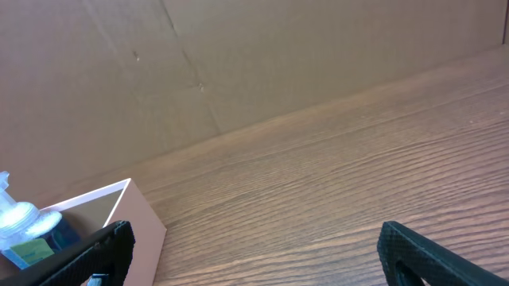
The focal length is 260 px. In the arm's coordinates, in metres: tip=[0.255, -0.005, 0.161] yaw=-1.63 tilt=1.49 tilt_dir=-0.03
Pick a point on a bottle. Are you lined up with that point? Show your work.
Bottle: at (37, 233)
Going straight down, the gripper lands: below the image
Gap right in the image ~ -0.306 m
Gap up in the image ~ 0.149 m
Image right, in the arm's axes = (cos(yaw), sin(yaw)) = (cos(-1.63), sin(-1.63)) = (-0.059, -0.998)
Image up, in the arm's axes = (-sin(yaw), cos(yaw)) = (0.998, -0.059)
Move = gap right * image right + gap up * image up = -0.306 * (-0.059, -0.998) + 0.149 * (0.998, -0.059) = (0.167, 0.297) m
Target = tip + move = (0.255, -0.005) + (0.167, 0.297) = (0.422, 0.292) m
Distance to move = sqrt(0.167**2 + 0.297**2) = 0.341 m
Lined up (within 0.02 m)? 0.341 >= 0.02, so no
